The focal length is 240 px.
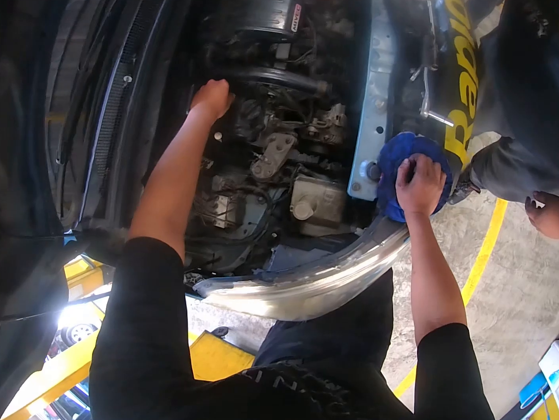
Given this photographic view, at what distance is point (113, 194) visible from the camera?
1.511ft

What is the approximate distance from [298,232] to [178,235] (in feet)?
1.551

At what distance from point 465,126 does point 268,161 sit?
51.1 cm

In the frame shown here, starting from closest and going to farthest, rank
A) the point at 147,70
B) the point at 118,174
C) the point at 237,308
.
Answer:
the point at 147,70 → the point at 118,174 → the point at 237,308

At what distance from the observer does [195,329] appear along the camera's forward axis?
5.822 feet

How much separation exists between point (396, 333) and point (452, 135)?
1.715 feet

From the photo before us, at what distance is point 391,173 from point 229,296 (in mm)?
440

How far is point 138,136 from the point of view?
480mm

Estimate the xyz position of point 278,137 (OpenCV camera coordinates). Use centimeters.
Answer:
(-0.2, -19.1, 62.8)

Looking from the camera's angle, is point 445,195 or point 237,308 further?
point 237,308

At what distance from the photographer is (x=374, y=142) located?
0.468 meters

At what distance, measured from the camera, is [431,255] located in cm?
34.0

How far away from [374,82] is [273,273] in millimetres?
465

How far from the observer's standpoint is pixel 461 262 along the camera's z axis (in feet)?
3.587

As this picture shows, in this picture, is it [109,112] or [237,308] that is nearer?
[109,112]

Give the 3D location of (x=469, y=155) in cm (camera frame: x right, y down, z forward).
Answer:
(95.4, -26.3, 91.9)

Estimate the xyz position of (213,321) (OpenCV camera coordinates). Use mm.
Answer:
(-520, 896, 1762)

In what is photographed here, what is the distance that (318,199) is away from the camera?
2.164ft

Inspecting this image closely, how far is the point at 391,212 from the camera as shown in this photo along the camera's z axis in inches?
19.08

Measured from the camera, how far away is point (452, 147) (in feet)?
1.364

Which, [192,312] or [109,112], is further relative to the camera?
[192,312]

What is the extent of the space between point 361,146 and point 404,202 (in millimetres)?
145

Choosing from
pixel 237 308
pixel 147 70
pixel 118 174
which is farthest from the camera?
pixel 237 308
